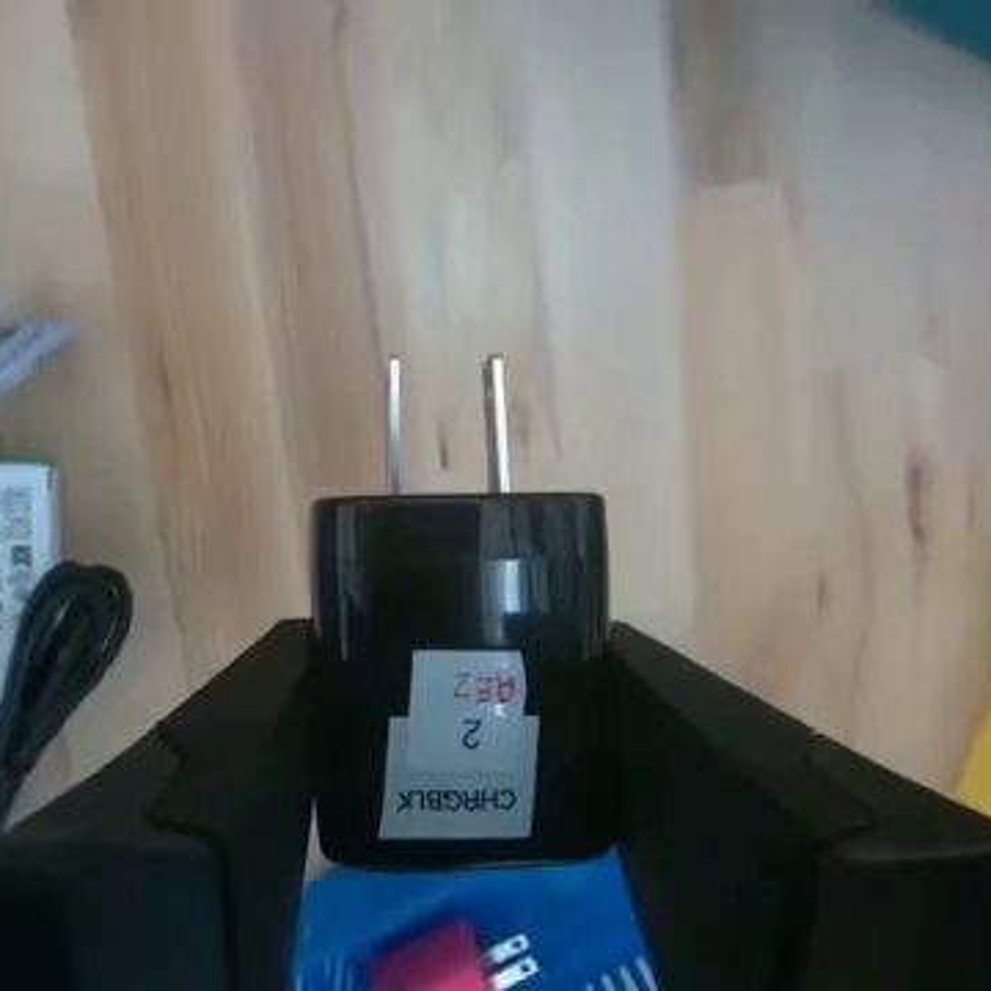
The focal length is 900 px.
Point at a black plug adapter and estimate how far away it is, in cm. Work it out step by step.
Location: (461, 579)
Edge pixels: (315, 613), (607, 610)
Size in the image = √((607 - 315)² + (613 - 610)²) = 292 px
Real size ≈ 3.1 cm
Depth = focal length × real size / size in the image = 900 × 3.1 / 292 = 9.6 cm
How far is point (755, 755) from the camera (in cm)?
7.1
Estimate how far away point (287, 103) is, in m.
0.26
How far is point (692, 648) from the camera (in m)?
0.31
